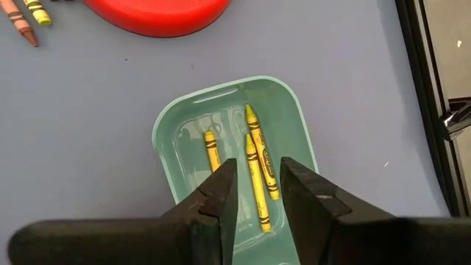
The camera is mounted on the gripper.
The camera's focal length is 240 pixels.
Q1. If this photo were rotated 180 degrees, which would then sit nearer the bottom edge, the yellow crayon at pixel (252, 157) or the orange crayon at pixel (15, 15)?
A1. the orange crayon

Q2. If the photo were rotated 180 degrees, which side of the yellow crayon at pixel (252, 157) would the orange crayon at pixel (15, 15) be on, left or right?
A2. right

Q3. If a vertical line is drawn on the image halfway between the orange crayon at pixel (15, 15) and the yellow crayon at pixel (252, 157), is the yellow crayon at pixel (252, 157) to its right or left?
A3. right

